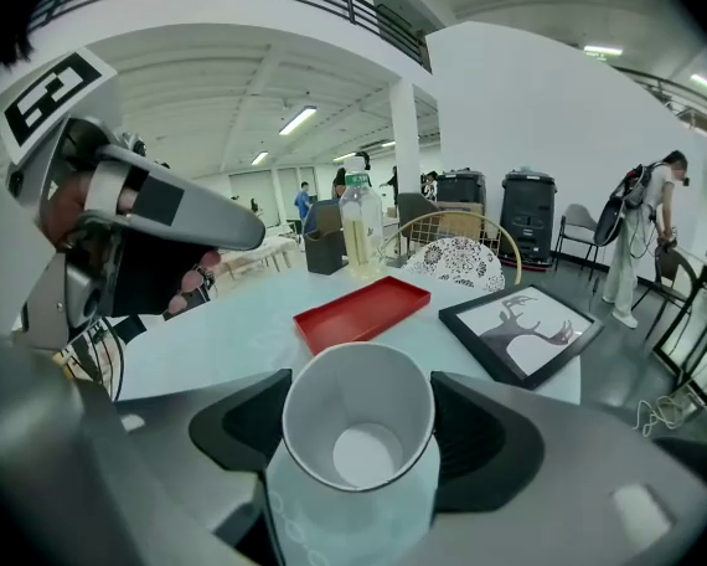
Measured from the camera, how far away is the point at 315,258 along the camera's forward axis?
18.06 inches

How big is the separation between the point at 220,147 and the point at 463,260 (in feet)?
17.04

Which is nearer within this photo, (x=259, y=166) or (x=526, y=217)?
(x=526, y=217)

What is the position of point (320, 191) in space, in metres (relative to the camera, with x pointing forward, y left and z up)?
(5.265, 0.999, 2.725)

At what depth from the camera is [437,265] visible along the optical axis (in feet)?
2.33

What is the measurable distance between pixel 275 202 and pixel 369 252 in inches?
245.33

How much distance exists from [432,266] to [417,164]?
2.06 metres

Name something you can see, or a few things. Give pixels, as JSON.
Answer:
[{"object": "cup", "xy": [355, 423]}]

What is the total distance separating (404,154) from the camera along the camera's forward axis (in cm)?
205.8

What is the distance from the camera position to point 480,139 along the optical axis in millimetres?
1866

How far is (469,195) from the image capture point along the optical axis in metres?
1.80

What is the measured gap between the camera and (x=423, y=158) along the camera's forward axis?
444.9 centimetres

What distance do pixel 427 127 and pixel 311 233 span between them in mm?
5294

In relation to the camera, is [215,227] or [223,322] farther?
[223,322]

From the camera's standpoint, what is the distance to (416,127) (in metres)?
1.93

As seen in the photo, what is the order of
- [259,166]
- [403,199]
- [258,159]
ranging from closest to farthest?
[403,199], [258,159], [259,166]

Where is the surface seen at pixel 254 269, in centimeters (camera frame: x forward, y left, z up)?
(364.1, 203.5, 26.7)

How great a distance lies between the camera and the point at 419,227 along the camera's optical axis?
1405 mm
